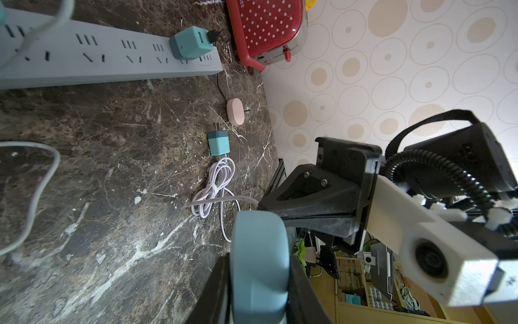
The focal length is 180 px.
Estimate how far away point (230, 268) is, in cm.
7.5
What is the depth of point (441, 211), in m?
0.122
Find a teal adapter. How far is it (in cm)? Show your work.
Location: (218, 136)
Endpoints: (208, 144), (228, 141)
Size in pixels = √((228 - 208)² + (144 - 141)²) = 20 px
True size ≈ 4.0 cm
Distance from the camera = focal length · true size / size in pixels = 180 · 4.0 / 20 = 36.0 cm
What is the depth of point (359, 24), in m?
0.603
